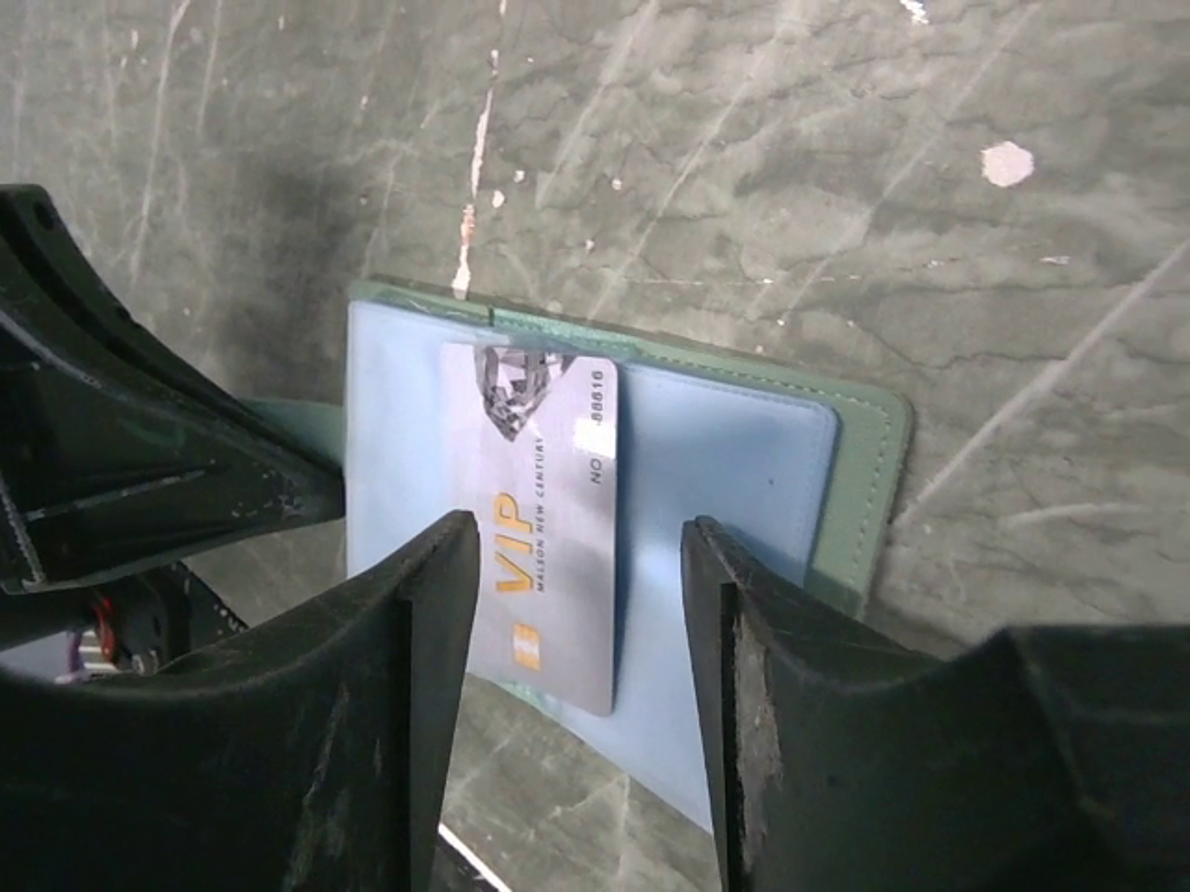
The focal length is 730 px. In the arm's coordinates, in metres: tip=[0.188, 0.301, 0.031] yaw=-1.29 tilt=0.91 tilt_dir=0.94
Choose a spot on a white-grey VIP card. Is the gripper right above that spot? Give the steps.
White-grey VIP card: at (530, 413)
Spot straight below the gripper: (638, 506)
Gap right in the picture ≈ -0.026 m
Gap up in the picture ≈ 0.018 m
Picture right, in the arm's axes = (cos(yaw), sin(yaw)) = (cos(-1.29), sin(-1.29)) = (0.277, -0.961)
Picture up, in the arm's axes = (-sin(yaw), cos(yaw)) = (0.961, 0.277)
Move = gap right × picture right + gap up × picture up = -0.026 × (0.277, -0.961) + 0.018 × (0.961, 0.277) = (0.010, 0.030) m
Goal = tip + move = (0.188, 0.301) + (0.010, 0.030) = (0.198, 0.331) m
Length of the move = √(0.010² + 0.030²) = 0.032 m
Lined up (within 0.02 m)? 0.032 ≥ 0.02, so no
